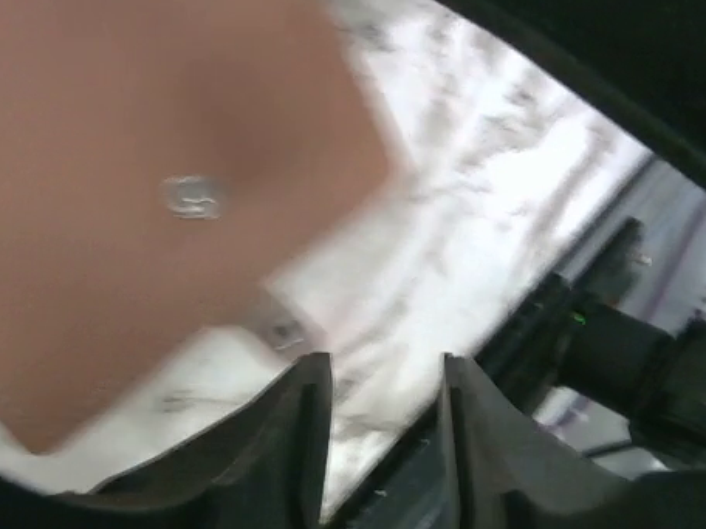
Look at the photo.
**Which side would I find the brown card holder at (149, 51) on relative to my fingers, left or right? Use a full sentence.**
Relative to the gripper, the brown card holder at (149, 51) is on the left.

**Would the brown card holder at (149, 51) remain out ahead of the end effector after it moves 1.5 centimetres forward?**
yes

